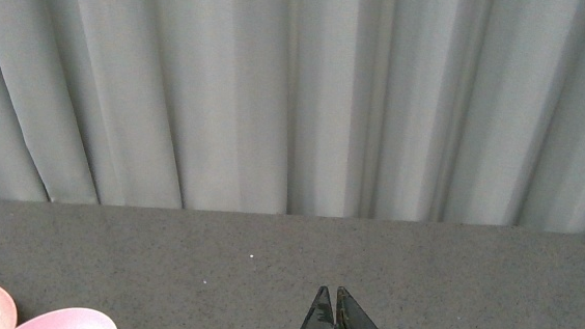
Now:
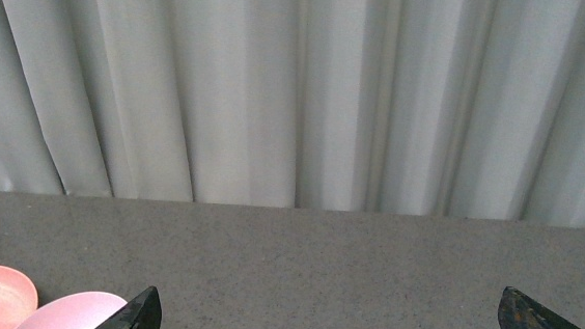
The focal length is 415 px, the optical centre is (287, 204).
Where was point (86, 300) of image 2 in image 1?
[68, 317]
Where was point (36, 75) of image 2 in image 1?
[16, 79]
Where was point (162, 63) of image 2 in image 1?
[147, 67]
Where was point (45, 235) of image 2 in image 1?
[27, 245]
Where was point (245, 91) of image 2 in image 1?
[234, 95]
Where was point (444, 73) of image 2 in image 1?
[439, 76]
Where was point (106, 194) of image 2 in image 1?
[91, 201]
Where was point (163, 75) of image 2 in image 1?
[149, 78]
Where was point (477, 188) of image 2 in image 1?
[473, 192]
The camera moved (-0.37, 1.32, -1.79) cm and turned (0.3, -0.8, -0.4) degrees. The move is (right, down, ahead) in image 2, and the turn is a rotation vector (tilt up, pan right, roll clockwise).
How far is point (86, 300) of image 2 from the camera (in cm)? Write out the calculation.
In image 1: (68, 317)
Lens distortion: small
With the camera's turn undone = (68, 317) rotated by (-0.3, 0.8, 0.4) degrees = (74, 317)
Disparity in y = 317 − 300 = 17 px
Pixels from centre = 317 − 204 = 113 px
Depth = (focal length × move down − pixels from centre × move ahead) ÷ disparity = (415 × 1.32 − 113 × (-1.79)) ÷ 17 = (547.8 − (-202.27)) ÷ 17 = 750.07 ÷ 17 = 44.1 cm
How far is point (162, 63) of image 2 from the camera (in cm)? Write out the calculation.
In image 1: (147, 67)
Lens distortion: small
With the camera's turn undone = (147, 67) rotated by (-0.3, 0.8, 0.4) degrees = (155, 69)
Disparity in x = 155 − 162 = -7 px, too small to triangulate
Estimated depth ≈ 58.2 cm
